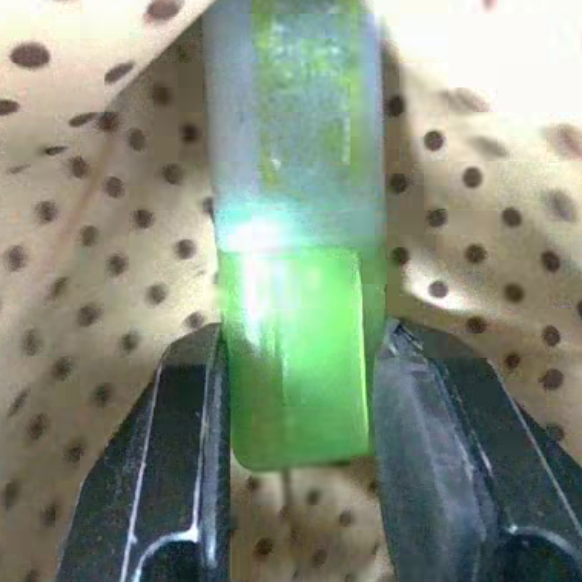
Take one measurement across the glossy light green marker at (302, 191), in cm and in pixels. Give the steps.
Actual size ≈ 2.5 cm
Edge pixels: (215, 196), (382, 188)
Size in pixels = √((382 - 215)² + (196 - 188)²) = 167 px
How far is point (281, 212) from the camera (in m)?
0.09
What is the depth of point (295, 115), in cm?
8.6
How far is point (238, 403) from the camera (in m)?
0.09
